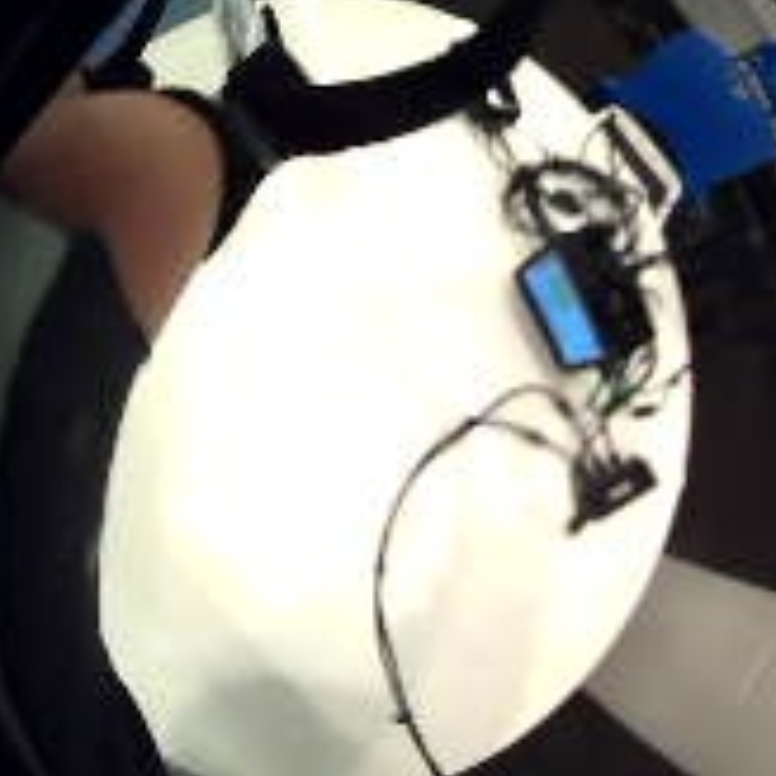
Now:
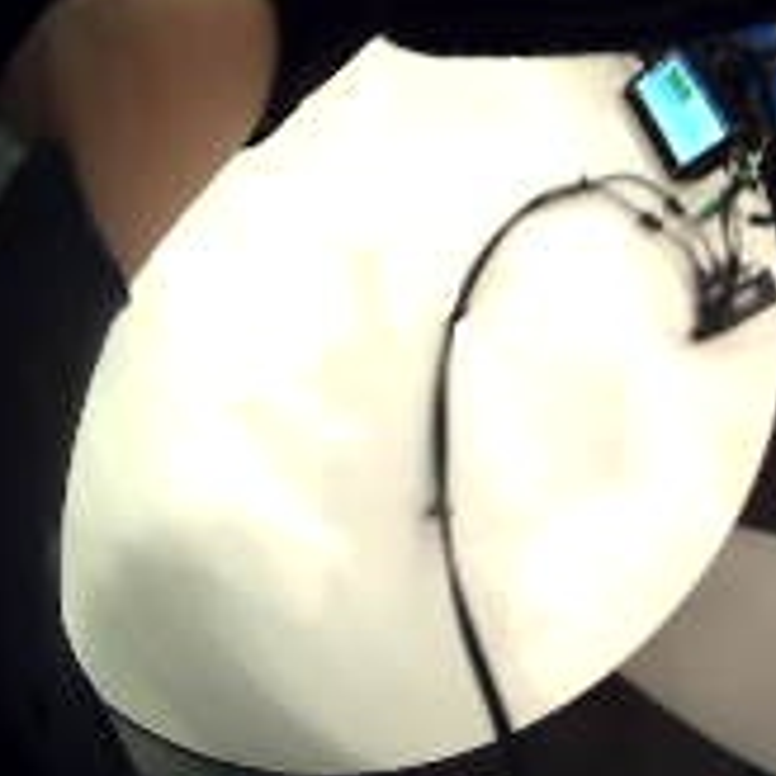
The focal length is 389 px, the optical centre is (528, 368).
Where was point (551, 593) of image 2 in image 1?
[464, 704]
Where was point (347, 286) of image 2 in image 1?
[294, 565]
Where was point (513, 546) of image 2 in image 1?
[434, 684]
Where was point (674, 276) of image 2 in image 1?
[558, 478]
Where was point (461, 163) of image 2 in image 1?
[350, 443]
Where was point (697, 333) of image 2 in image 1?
[582, 520]
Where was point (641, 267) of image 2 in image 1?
[521, 485]
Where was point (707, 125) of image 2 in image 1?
[585, 338]
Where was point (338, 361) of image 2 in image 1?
[303, 610]
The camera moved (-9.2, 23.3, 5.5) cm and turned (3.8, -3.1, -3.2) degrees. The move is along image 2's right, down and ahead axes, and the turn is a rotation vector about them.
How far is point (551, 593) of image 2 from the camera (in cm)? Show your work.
In image 1: (464, 704)
Lens distortion: too large to triangulate
Depth by eye ≈ 24.6 cm
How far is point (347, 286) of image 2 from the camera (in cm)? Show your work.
In image 1: (294, 565)
Lens distortion: too large to triangulate
Depth by eye ≈ 21.9 cm
